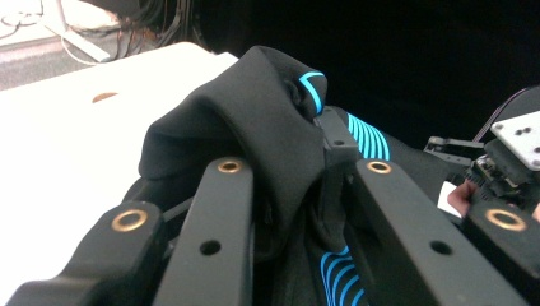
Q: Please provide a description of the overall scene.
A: A gripper with dark fingers is holding up part of a black fabric item decorated with bright blue lines. A white table surface extends to the left, with cables visible beyond it. The background is largely black, and part of another mechanical device appears at the right edge.
Q: dist the black fabric at 255,109 to the spot at pixel 24,56? Give it in centimetres.
A: 187.0cm
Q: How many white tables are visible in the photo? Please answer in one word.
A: One
Q: The spot at pixel 50,251 is less than 35cm from camera, true?
A: Yes
Q: What's the camera's distance to the black fabric at 255,109? Give it in centimetres.
A: 9.2cm
Q: distance camera the spot at pixel 116,213
Give it in centimetres.
A: 6.5cm
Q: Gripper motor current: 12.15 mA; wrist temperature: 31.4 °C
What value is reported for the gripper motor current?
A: The gripper motor current is reported as 12.15 mA.
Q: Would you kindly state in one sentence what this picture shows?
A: The picture shows a dark robotic gripper grasping a piece of black fabric with bright blue striped markings beside a white table surface.
